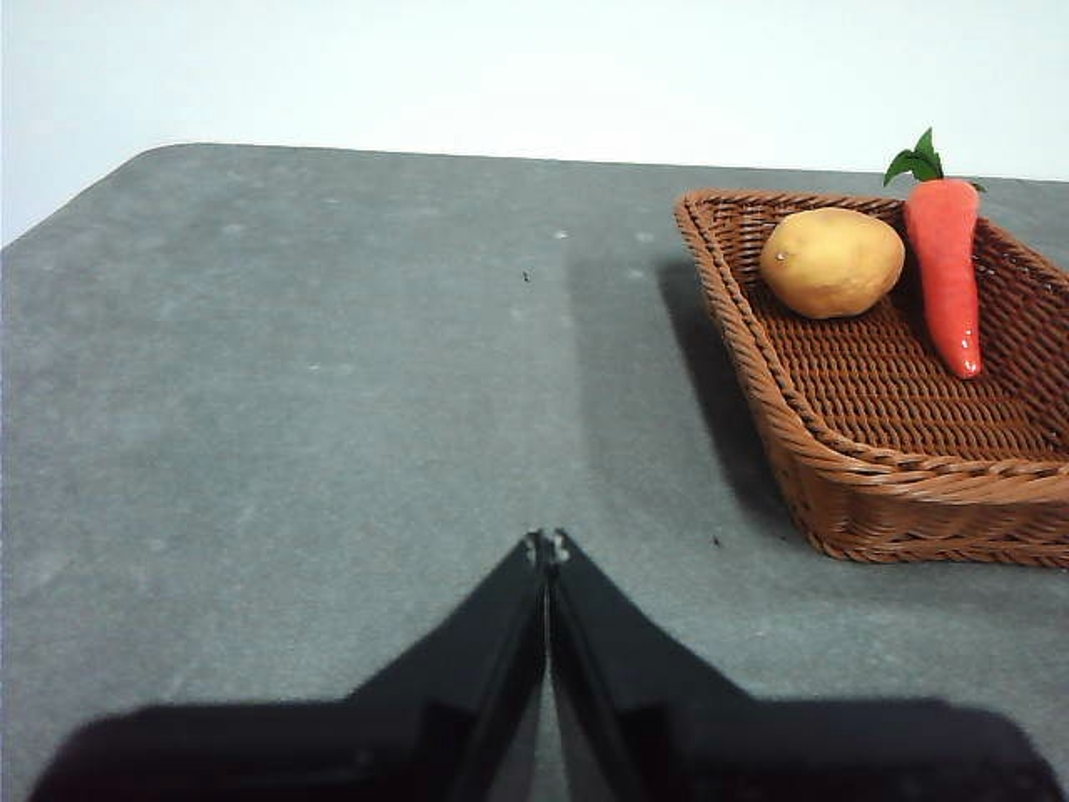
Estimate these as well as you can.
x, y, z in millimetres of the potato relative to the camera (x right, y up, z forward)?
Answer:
(152, 77, 411)
